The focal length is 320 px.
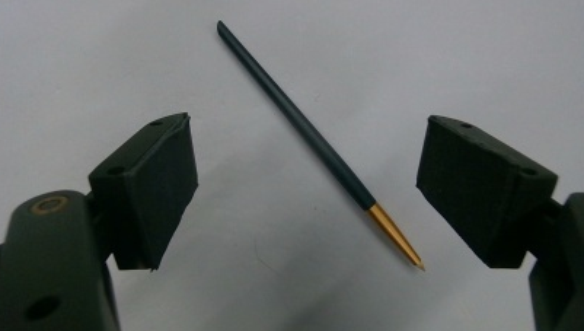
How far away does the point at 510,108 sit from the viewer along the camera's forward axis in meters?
0.15

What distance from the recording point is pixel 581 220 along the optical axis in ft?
0.21

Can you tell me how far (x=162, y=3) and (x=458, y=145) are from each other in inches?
5.37

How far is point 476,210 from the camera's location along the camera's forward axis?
8.4 cm

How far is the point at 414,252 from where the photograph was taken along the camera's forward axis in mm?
147

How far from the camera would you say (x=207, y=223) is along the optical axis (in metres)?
0.14

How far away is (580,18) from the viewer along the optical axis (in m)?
0.16

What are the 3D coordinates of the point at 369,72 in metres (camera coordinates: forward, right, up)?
(0.150, 0.037, 0.044)

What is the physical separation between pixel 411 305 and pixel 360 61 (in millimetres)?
119

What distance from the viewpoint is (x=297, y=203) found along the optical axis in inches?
5.81

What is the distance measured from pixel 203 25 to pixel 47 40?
0.07m

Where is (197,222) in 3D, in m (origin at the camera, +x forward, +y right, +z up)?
(0.144, -0.043, -0.026)

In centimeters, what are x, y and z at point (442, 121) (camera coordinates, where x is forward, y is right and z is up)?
(9.8, 4.6, 1.4)

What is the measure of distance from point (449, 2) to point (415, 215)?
10.4 centimetres

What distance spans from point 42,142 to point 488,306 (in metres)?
0.22

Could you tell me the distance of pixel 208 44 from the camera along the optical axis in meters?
0.14

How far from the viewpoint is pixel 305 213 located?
148 millimetres

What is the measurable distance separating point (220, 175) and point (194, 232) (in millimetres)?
28
